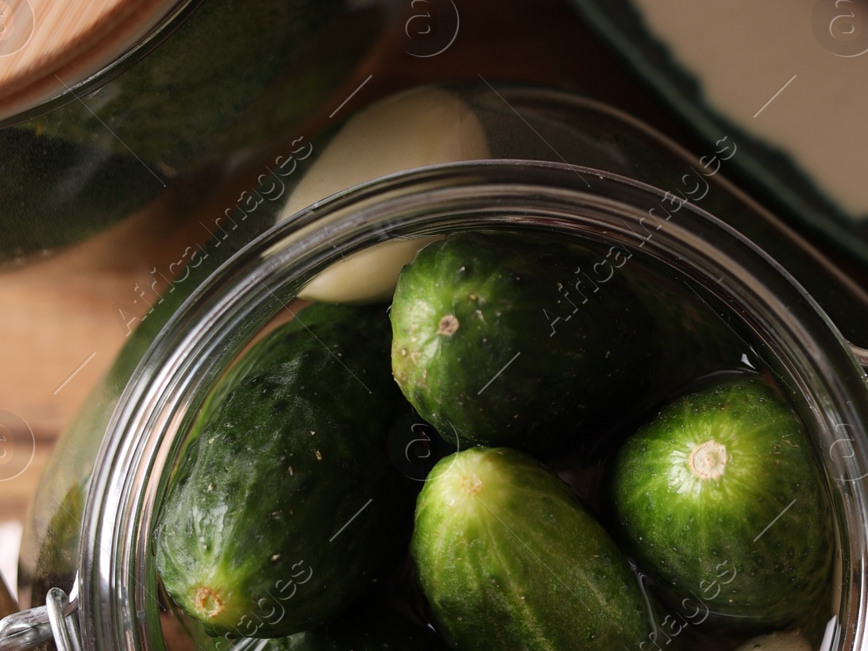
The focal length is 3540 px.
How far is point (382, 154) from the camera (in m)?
0.43
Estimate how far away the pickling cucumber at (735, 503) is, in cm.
40.4
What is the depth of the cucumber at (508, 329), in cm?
40.8
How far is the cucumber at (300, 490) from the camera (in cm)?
40.7
